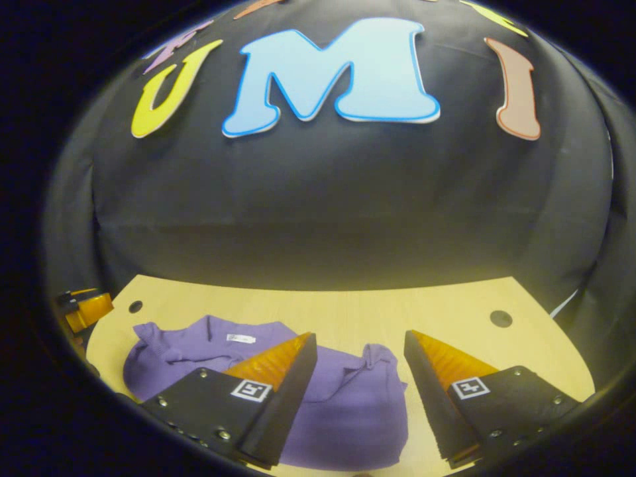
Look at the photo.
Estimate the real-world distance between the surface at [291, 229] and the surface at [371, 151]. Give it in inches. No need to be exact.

Roughly 8 in.

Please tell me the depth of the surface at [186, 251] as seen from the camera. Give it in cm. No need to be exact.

Somewhere near 45 cm.

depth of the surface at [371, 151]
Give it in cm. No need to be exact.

29 cm.

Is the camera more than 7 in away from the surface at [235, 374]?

no

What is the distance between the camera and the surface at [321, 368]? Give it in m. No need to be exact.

Depth: 0.26 m.

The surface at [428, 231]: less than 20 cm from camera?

no

